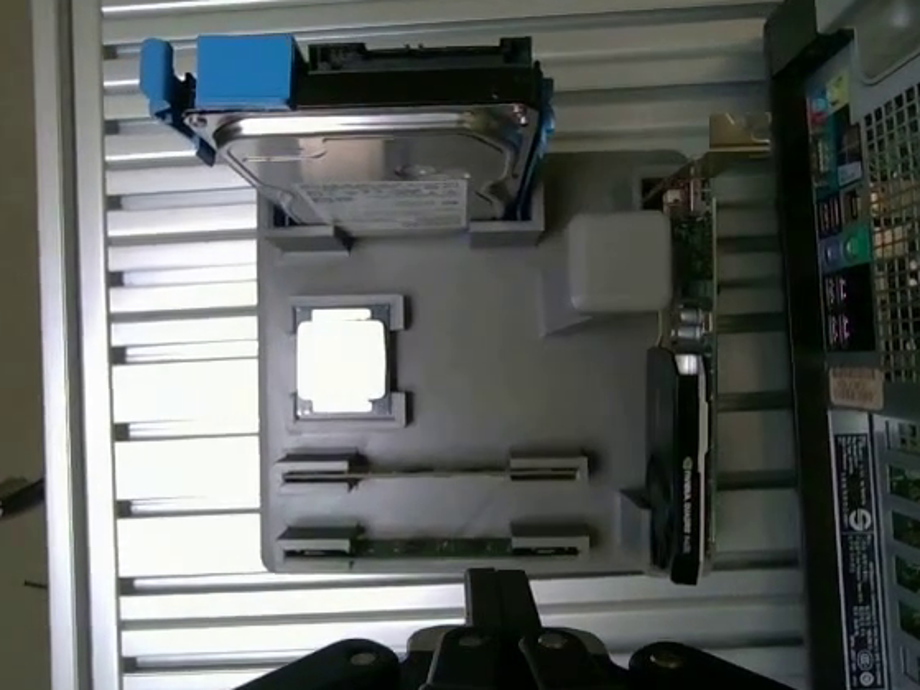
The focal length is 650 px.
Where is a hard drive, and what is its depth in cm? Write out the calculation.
Pixel: (364, 142)
Edges: (182, 133), (547, 138)
Apparent size = √((547 − 182)² + (138 − 133)²) = 365 px
Actual size ≈ 11.0 cm
Distance from the camera = focal length × actual size ÷ apparent size = 650 × 11.0 ÷ 365 = 19.6 cm
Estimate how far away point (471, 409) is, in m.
0.320
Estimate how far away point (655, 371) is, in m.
0.276
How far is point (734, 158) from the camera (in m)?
0.211
